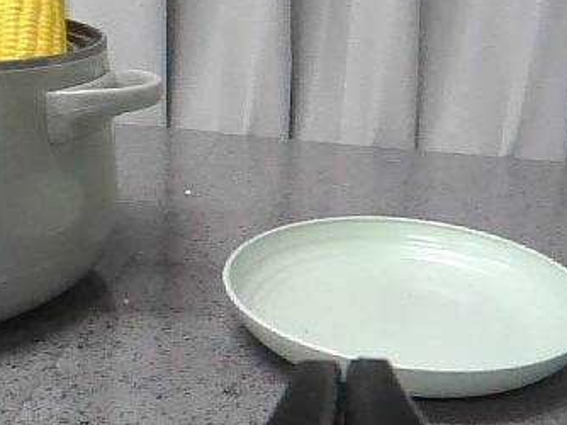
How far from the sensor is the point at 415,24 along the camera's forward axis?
0.813m

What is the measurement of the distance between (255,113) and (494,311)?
17.71 inches

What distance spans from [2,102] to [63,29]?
0.374ft

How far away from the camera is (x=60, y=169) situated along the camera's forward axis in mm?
415

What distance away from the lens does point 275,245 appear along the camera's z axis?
50.6cm

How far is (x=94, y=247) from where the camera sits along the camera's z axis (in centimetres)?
45.6

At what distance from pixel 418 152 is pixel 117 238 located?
1.265 feet

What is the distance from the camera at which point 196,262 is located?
0.536 m

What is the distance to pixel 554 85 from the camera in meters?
0.822

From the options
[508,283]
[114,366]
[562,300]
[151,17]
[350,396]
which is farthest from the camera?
[151,17]

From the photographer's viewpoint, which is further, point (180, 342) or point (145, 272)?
point (145, 272)

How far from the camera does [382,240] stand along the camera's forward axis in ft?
1.766

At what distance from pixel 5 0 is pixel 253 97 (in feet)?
1.329

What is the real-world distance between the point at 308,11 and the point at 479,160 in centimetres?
22.6

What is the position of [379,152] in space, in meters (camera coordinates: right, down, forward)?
(0.097, -0.061, 0.847)

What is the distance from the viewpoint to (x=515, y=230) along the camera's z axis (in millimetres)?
634

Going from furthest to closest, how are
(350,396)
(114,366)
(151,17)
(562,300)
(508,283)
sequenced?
1. (151,17)
2. (508,283)
3. (562,300)
4. (114,366)
5. (350,396)

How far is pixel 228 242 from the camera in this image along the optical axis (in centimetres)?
57.5

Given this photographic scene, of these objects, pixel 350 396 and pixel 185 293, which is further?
pixel 185 293

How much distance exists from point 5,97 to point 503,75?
0.572 meters

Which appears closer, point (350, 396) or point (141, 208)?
point (350, 396)

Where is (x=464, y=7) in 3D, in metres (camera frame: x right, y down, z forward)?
(0.178, -0.202, 0.823)

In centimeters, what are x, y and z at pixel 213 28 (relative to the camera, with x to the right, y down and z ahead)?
(-7.0, -18.5, 85.4)
